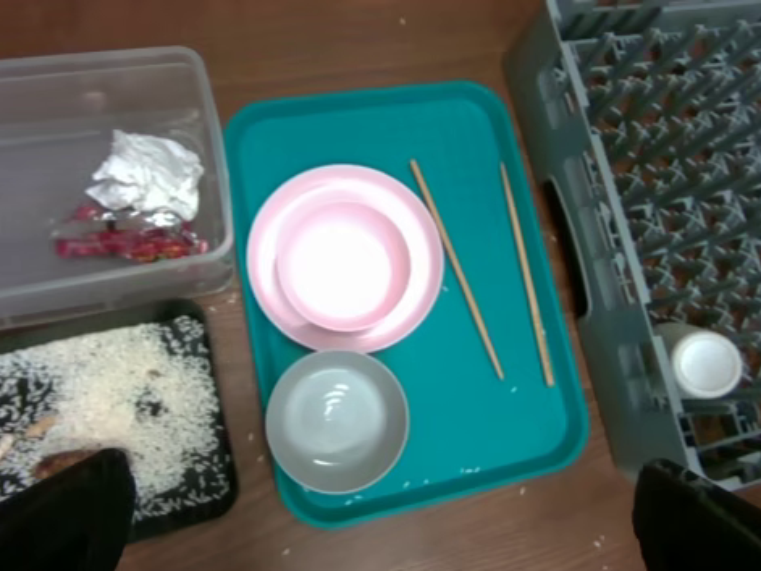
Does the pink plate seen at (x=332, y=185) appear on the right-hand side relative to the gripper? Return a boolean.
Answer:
false
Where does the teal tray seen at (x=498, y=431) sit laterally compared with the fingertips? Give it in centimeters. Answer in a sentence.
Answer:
Taken left-right from the claw, the teal tray seen at (x=498, y=431) is located 10.9 centimeters right.
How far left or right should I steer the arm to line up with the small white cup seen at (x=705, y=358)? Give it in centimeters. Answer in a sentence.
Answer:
Lining my fingers up with the small white cup seen at (x=705, y=358) takes a sideways move of 27.4 centimeters right.
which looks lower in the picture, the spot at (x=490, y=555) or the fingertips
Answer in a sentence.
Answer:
In the picture, the spot at (x=490, y=555) appears lower than the fingertips.
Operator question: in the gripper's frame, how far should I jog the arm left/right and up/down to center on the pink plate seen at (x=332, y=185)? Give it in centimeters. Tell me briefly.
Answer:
It's 5.4 centimeters left and 6.0 centimeters down.
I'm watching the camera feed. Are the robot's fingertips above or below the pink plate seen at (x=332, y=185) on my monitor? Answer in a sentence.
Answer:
In the frame, the robot's fingertips are below the pink plate seen at (x=332, y=185).
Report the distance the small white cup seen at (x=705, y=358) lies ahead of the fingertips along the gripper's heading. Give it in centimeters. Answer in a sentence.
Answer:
In the gripper's forward direction, the gap from the tips to the small white cup seen at (x=705, y=358) measures 30.8 centimeters.
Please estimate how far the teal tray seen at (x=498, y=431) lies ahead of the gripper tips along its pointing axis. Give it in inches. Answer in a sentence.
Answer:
Moving straight along its axis, the tool tip reaches the level of the teal tray seen at (x=498, y=431) after 13.0 inches.
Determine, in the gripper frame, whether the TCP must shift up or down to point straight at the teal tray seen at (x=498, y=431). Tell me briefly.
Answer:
You'd move down.
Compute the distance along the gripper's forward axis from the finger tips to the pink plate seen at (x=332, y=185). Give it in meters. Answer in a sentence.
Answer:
The pink plate seen at (x=332, y=185) lies ahead of the gripper tips, along the gripper axis, by 0.438 meters.
